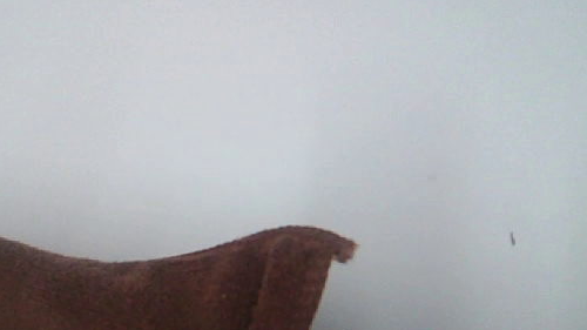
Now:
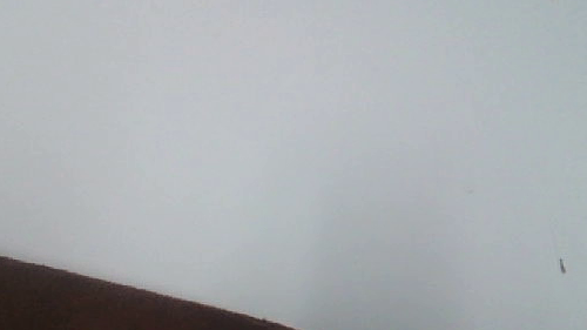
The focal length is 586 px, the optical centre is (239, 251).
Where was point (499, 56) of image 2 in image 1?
[461, 48]
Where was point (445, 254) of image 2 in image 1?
[409, 237]
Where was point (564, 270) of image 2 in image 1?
[513, 242]
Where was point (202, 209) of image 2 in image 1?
[200, 216]
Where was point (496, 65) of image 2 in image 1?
[457, 57]
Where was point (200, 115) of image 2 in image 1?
[193, 133]
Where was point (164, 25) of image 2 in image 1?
[158, 52]
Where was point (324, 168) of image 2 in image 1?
[303, 170]
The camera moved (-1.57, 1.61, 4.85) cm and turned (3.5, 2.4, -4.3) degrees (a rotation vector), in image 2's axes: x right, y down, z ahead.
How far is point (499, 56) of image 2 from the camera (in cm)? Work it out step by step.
Match in image 1: (461, 48)
Lens distortion: small
With the camera's turn undone = (461, 48) rotated by (-3.5, -2.4, 4.3) degrees = (442, 106)
Parallax in x = 442 - 499 = -57 px
Pixels from centre = 442 - 239 = 203 px
Depth = (focal length * move right - pixels from centre * move ahead) / parallax = (586 * (-1.57) - 203 * 4.85) / (-57) = (-920.02 - 984.55) / (-57) = -1904.57 / (-57) = 33.4 cm
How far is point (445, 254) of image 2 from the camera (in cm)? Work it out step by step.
Match in image 1: (409, 237)
Lens distortion: small
With the camera's turn undone = (409, 237) rotated by (-3.5, -2.4, 4.3) degrees = (382, 284)
Parallax in x = 382 - 445 = -63 px
Pixels from centre = 382 - 239 = 143 px
Depth = (focal length * move right - pixels from centre * move ahead) / parallax = (586 * (-1.57) - 143 * 4.85) / (-63) = (-920.02 - 693.55) / (-63) = -1613.57 / (-63) = 25.6 cm
